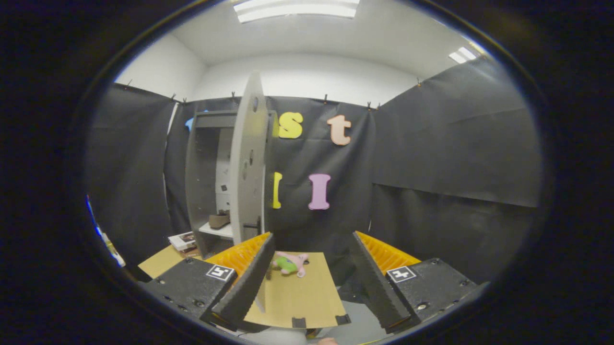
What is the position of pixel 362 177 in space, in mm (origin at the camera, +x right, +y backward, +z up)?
(396, -1169, 11)

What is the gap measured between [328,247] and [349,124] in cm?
116.1

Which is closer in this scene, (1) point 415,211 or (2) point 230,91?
(1) point 415,211

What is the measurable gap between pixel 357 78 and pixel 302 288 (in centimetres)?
190.6

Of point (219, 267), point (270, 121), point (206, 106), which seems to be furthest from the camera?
point (206, 106)

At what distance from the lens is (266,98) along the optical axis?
3.517 ft

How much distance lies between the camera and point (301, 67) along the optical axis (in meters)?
1.13

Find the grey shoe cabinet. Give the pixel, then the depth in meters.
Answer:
(206, 187), 0.717 meters

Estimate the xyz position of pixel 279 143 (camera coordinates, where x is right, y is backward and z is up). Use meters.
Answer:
(-0.229, -1.093, 0.296)

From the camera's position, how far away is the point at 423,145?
0.64m

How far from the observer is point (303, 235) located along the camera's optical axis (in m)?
1.18

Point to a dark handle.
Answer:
(253,226)

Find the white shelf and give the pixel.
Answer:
(221, 232)

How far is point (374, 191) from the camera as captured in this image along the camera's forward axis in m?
1.17

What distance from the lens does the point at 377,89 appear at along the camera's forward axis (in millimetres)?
1180

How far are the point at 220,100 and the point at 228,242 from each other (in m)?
1.27

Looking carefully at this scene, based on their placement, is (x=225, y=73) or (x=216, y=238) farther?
(x=225, y=73)

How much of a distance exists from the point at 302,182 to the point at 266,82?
107.6 centimetres

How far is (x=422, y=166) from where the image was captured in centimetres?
64.6

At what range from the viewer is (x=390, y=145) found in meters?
0.94

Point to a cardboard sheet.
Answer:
(297,297)
